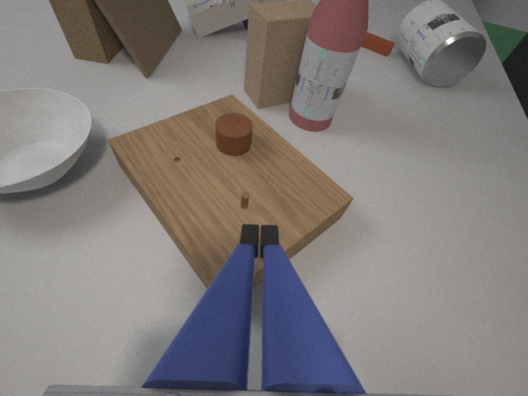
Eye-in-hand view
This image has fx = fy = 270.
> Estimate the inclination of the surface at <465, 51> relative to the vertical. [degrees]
0°
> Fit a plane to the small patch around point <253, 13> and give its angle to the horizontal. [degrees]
89°
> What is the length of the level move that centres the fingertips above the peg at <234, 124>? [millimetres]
108 millimeters
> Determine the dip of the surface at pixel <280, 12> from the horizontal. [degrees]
0°
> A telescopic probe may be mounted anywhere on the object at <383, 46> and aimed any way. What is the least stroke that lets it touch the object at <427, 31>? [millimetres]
7 millimeters
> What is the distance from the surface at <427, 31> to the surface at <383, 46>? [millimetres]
69 millimeters
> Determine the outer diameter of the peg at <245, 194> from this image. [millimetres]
5 millimeters
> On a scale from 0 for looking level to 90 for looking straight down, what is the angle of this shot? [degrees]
53°
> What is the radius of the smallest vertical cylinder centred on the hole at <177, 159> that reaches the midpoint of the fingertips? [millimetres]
103 millimeters
